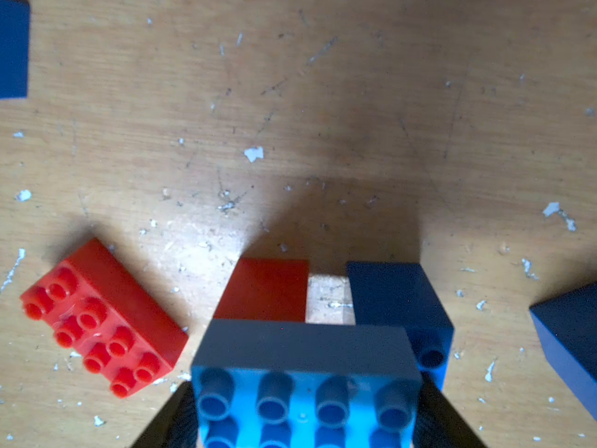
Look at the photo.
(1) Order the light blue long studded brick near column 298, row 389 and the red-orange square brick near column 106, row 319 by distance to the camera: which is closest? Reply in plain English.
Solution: In this photo, of the light blue long studded brick near column 298, row 389 and the red-orange square brick near column 106, row 319, the one closer to the camera is the light blue long studded brick.
